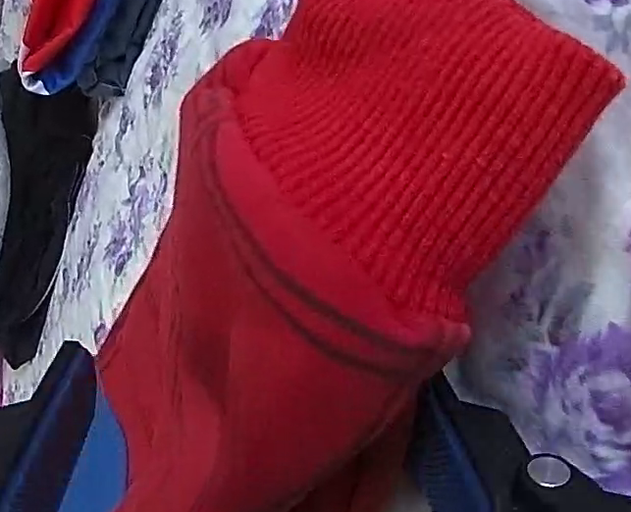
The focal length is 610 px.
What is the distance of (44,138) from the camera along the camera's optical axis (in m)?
0.469

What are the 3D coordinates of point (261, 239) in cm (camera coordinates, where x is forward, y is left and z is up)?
(8.5, 0.8, 0.2)

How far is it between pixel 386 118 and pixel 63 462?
0.249ft

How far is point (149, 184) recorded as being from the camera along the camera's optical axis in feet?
1.077

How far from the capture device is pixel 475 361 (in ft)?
0.345

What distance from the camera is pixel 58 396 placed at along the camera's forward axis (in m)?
0.093

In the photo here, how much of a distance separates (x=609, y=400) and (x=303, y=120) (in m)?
0.063

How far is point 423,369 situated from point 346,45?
5.0cm

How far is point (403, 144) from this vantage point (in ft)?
0.266

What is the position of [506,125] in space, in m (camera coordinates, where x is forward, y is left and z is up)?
(0.075, -0.025, 0.016)

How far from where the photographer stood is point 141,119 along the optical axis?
365 millimetres

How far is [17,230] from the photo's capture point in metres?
0.502

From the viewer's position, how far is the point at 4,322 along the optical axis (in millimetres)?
552

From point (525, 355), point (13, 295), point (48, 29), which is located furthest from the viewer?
point (13, 295)

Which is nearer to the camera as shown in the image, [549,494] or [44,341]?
[549,494]

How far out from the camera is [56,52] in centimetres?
37.6

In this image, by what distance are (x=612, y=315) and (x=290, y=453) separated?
54 millimetres

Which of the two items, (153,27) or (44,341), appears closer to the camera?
(153,27)

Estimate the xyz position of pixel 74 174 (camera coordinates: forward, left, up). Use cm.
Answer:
(49.6, 21.1, 7.0)

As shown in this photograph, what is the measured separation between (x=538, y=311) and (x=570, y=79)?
0.040 m

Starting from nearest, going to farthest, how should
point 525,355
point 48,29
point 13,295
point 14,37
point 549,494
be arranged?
point 549,494 < point 525,355 < point 48,29 < point 13,295 < point 14,37
